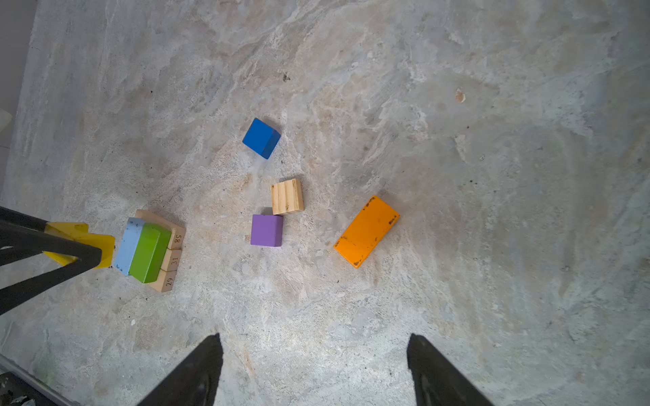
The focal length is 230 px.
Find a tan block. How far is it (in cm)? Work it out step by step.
Position in the image: (287, 203)
Edges: (284, 181), (288, 213)
Span in the image = sqrt((288 - 284)**2 + (213 - 181)**2) = 32 px
Real span ~ 3.1 cm
Depth = focal length * real span / span in the image = 230 * 3.1 / 32 = 22.3 cm
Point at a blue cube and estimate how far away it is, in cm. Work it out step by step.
Position in the image: (262, 137)
Edges: (248, 130), (274, 147)
Span in the image = sqrt((274 - 248)**2 + (147 - 130)**2) = 31 px
Real span ~ 3.4 cm
Depth = focal length * real span / span in the image = 230 * 3.4 / 31 = 25.2 cm
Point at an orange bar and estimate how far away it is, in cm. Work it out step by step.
Position in the image: (377, 217)
Edges: (345, 258), (387, 204)
Span in the image = sqrt((387 - 345)**2 + (258 - 204)**2) = 68 px
Real span ~ 5.8 cm
Depth = focal length * real span / span in the image = 230 * 5.8 / 68 = 19.6 cm
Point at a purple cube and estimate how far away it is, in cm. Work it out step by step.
Position in the image: (267, 224)
Edges: (251, 229), (282, 231)
Span in the image = sqrt((282 - 251)**2 + (231 - 229)**2) = 31 px
Real span ~ 3.2 cm
Depth = focal length * real span / span in the image = 230 * 3.2 / 31 = 23.7 cm
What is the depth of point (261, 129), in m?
0.244
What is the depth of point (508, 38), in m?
0.190
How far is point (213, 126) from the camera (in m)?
0.286
